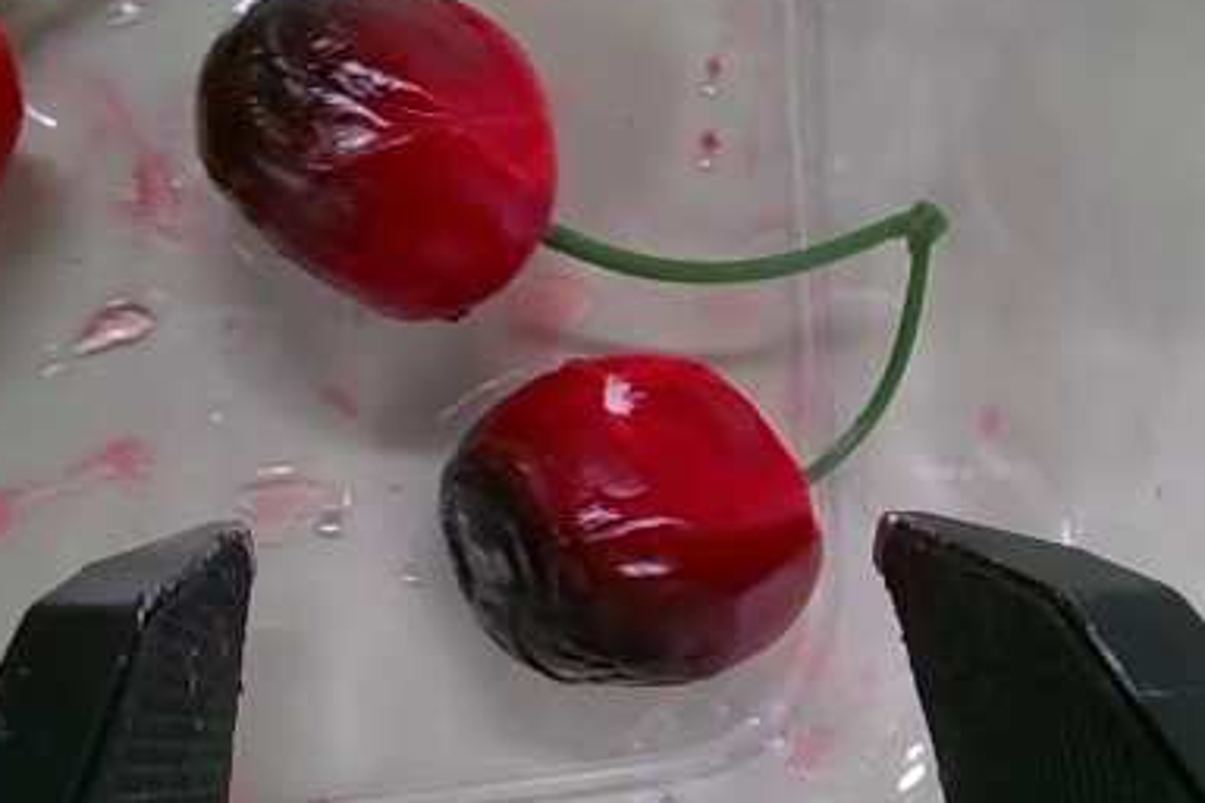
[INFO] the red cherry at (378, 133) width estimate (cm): 3.3
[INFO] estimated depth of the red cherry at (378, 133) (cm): 10.2
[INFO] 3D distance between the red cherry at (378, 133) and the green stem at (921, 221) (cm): 6.8
